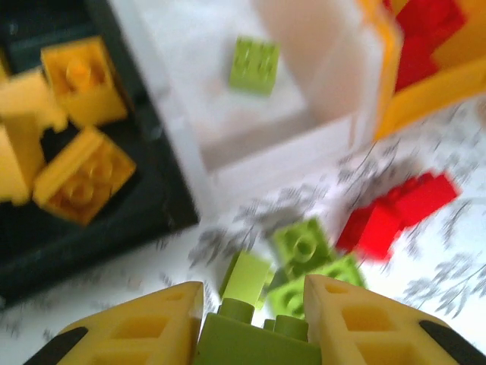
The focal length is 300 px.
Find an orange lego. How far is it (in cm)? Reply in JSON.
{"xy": [89, 170], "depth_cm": 16.9}
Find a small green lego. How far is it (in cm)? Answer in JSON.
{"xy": [255, 60], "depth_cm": 20.7}
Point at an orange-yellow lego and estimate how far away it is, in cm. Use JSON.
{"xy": [23, 161], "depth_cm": 15.9}
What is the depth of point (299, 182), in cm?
21.5
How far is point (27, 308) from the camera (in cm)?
17.4
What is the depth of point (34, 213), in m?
0.182
